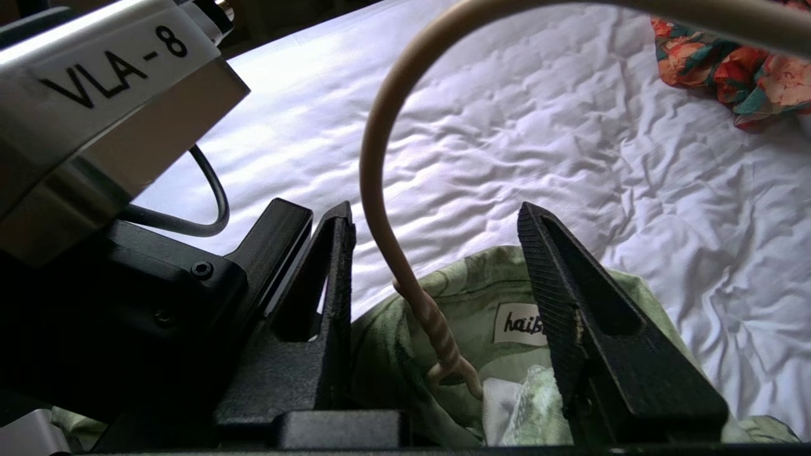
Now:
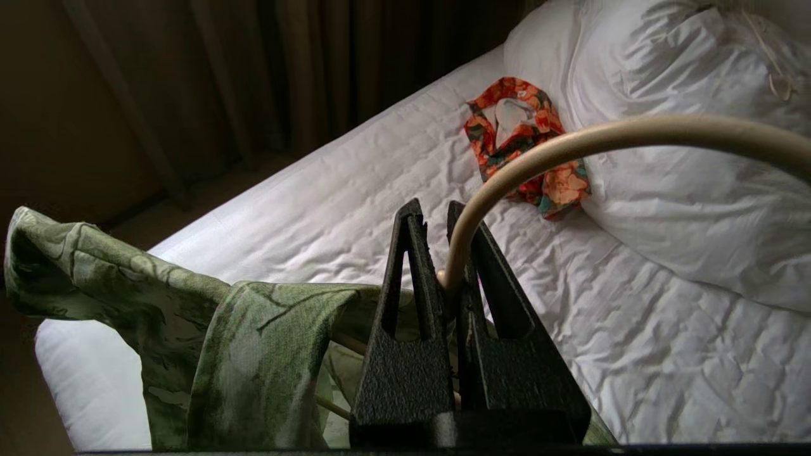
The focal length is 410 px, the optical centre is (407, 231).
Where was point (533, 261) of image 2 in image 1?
[711, 179]
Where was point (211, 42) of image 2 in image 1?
out of view
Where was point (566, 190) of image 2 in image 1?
[795, 86]
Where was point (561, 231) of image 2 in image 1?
[757, 148]
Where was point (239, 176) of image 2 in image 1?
hidden
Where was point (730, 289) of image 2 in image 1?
out of view
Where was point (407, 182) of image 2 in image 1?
[550, 41]
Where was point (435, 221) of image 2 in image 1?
[580, 98]
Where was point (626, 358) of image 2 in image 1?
out of view
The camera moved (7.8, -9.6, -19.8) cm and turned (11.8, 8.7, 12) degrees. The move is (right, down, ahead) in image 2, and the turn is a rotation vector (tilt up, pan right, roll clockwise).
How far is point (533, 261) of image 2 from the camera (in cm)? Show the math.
Same point in image 1: (711, 179)
Lens distortion: small
Without the rotation = (711, 179) rotated by (-11.8, -8.7, -12) degrees = (613, 215)
Shift in x = 613 − 533 = 80 px
Pixels from centre = 613 − 407 = 206 px
Depth = (focal length × move right − pixels from centre × move ahead) / shift = (410 × 7.8 − 206 × (-19.8)) / 80 = (3198 − (-4078.8)) / 80 = 7276.8 / 80 = 91.0 cm
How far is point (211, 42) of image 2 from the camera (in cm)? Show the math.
Same point in image 1: out of view, so can't triangulate
Depth ≈ 157.9 cm
